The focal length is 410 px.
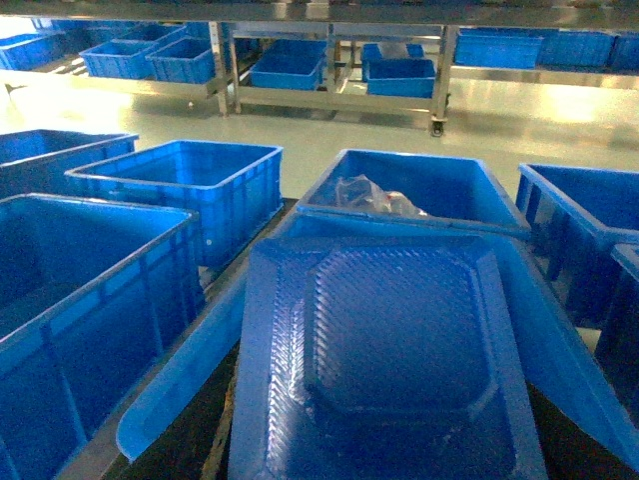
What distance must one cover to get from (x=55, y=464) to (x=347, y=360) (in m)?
0.448

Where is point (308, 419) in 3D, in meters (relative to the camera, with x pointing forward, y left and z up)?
(0.063, 0.003, -0.027)

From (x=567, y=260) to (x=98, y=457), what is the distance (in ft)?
2.384

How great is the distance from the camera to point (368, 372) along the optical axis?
6.6cm

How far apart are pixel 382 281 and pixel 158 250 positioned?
49.5cm

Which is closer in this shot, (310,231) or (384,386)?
(384,386)

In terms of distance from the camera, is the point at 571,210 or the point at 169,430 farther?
the point at 571,210

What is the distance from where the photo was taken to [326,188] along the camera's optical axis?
31.03 inches

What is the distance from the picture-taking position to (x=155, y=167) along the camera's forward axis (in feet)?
3.392

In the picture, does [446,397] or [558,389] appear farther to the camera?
[558,389]

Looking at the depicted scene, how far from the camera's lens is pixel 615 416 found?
0.897ft

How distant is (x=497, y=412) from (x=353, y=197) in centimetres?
77.6

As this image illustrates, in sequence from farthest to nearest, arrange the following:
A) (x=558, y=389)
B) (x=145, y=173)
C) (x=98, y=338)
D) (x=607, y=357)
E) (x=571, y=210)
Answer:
(x=145, y=173) → (x=571, y=210) → (x=607, y=357) → (x=98, y=338) → (x=558, y=389)

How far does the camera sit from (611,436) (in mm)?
265

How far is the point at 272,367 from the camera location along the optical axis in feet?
0.217

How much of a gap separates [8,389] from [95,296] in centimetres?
11.0

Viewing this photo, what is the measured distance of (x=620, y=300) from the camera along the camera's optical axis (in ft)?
1.727

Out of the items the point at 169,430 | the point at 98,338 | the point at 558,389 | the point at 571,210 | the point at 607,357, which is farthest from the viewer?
the point at 571,210

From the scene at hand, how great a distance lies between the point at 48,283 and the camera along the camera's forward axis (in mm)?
697

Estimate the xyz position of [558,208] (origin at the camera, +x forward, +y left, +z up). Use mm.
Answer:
(733, -422, 71)

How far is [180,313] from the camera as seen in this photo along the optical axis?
0.580 meters

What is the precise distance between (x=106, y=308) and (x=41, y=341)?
0.081 metres

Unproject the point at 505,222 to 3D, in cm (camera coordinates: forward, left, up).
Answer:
(65.4, -28.8, 4.0)
